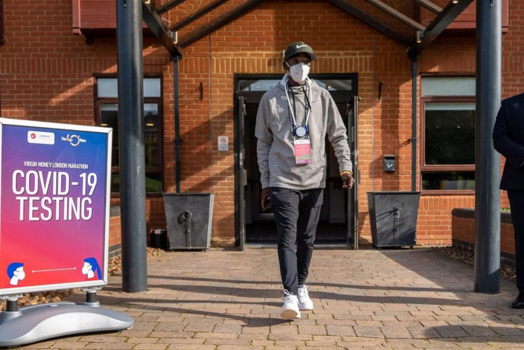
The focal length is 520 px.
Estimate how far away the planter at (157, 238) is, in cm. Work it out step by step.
Opposite edges: (158, 228), (158, 248)
Real size ≈ 30.8 cm
Apparent size = 248 - 228 = 20 px
Depth = focal length × real size / apparent size = 520 × 30.8 / 20 = 800.8 cm
